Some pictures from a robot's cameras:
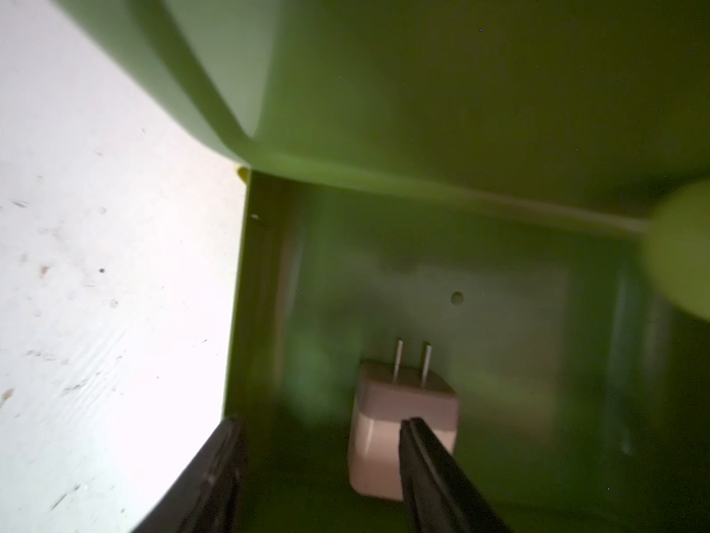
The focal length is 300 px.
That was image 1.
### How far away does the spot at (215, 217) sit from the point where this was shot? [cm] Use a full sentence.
The distance from the camera to the spot at (215, 217) is 14.8 cm.

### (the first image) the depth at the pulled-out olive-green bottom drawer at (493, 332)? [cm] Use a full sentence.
The camera sees the pulled-out olive-green bottom drawer at (493, 332) at a depth of 15.7 cm.

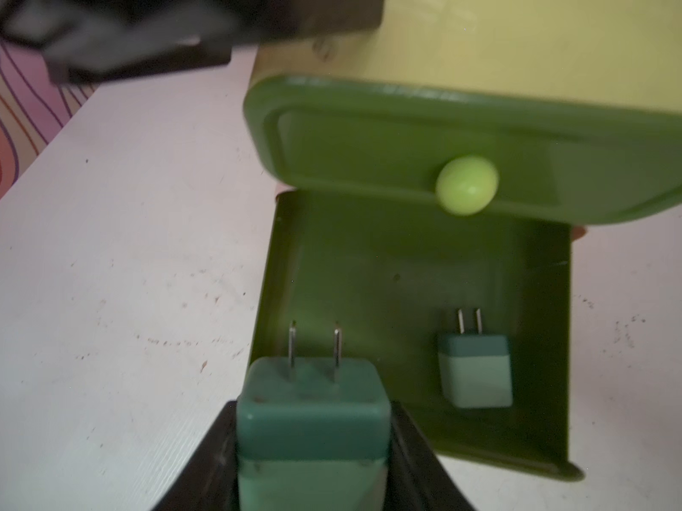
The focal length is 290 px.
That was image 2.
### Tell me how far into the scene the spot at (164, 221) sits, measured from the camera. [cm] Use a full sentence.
The z-distance from the camera to the spot at (164, 221) is 31.7 cm.

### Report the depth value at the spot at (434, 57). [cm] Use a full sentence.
Seen from the camera, the spot at (434, 57) lies at a depth of 10.5 cm.

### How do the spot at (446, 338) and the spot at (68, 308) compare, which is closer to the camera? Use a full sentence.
When the spot at (446, 338) and the spot at (68, 308) are compared by distance to the camera, the closer is the spot at (446, 338).

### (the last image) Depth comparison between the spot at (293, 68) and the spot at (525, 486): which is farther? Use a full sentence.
For the spot at (293, 68) versus the spot at (525, 486), the deeper object is the spot at (525, 486).

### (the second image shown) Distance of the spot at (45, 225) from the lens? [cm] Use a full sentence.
The picture puts the spot at (45, 225) at a depth of 30.6 cm.

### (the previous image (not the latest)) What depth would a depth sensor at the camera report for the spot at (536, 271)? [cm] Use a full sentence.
The z-distance from the camera to the spot at (536, 271) is 16.0 cm.

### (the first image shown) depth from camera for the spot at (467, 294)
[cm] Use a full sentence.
The camera is separated from the spot at (467, 294) by 15.6 cm.

